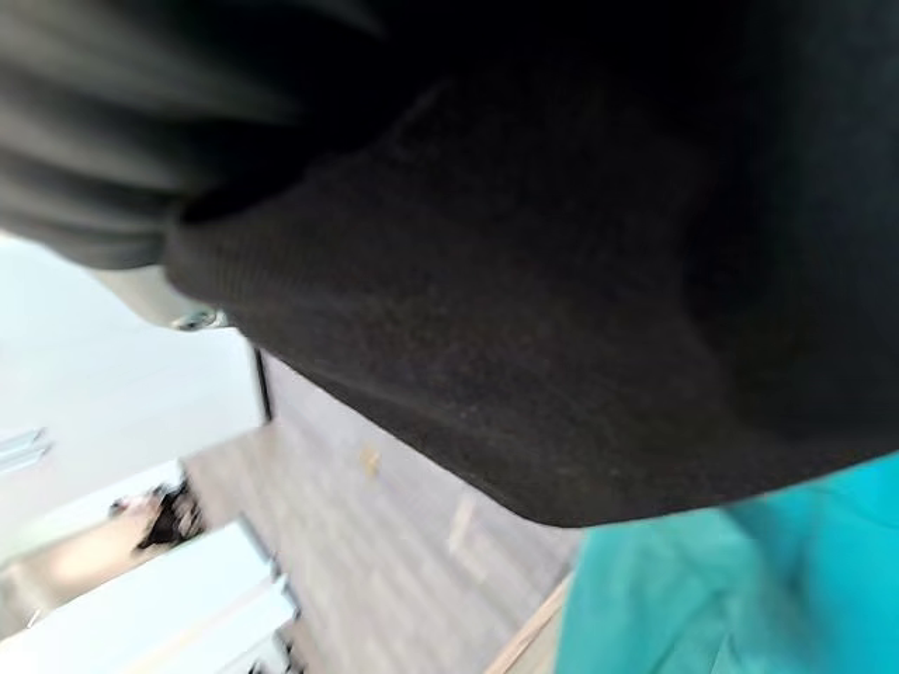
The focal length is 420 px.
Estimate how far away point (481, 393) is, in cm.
7.0
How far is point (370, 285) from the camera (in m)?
0.061
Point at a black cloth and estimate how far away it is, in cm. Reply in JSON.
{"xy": [604, 280], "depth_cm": 5.6}
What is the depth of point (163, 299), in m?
0.084
